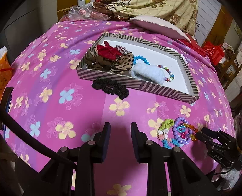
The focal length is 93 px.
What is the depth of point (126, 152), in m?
0.15
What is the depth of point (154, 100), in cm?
21.0
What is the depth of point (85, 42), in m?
0.29
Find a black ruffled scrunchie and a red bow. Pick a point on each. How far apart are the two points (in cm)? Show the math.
Black ruffled scrunchie: at (110, 88), depth ≈ 19.3 cm
Red bow: at (108, 51), depth ≈ 21.7 cm
Offset in the image plane ≈ 10.4 cm
Depth offset = 21.7 - 19.3 = 2.4 cm
Total distance = sqrt(offset in the image plane^2 + depth offset^2) = sqrt(10.4^2 + 2.4^2) = 10.7 cm
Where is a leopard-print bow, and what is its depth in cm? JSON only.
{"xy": [123, 62], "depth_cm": 21.5}
